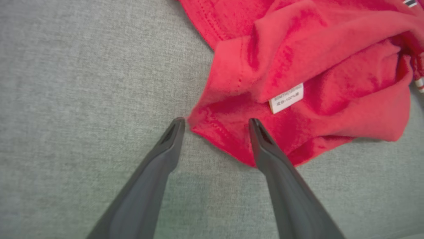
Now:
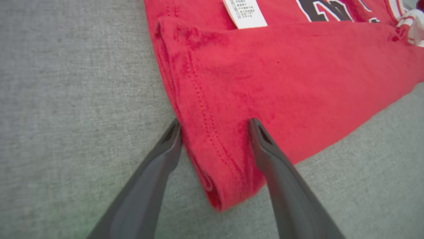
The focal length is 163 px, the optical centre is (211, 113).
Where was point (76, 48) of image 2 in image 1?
out of view
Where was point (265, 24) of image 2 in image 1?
out of view
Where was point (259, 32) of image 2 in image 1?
out of view
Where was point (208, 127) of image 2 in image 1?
moved
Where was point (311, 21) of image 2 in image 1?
out of view
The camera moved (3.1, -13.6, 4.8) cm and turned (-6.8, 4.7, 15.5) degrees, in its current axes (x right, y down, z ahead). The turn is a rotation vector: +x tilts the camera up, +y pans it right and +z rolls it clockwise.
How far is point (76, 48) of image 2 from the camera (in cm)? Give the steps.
In image 1: out of view, so can't triangulate
Estimated depth ≈ 8.6 cm
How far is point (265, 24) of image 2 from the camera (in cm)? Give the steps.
In image 1: out of view, so can't triangulate
Estimated depth ≈ 12.4 cm
